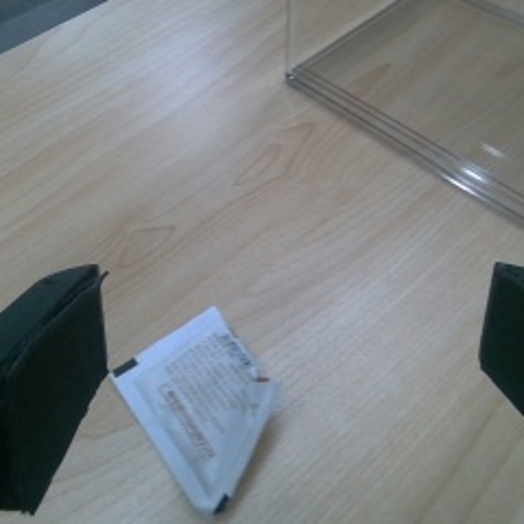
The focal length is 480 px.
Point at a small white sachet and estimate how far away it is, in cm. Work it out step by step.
Location: (201, 402)
Edges: (158, 446), (262, 378)
Size in pixels = √((262 − 158)² + (446 − 378)²) = 124 px
Real size ≈ 4.4 cm
Depth = focal length × real size ÷ size in pixels = 480 × 4.4 ÷ 124 = 17.0 cm
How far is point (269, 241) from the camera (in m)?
0.219
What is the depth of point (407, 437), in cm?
17.1
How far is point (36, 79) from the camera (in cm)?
28.7
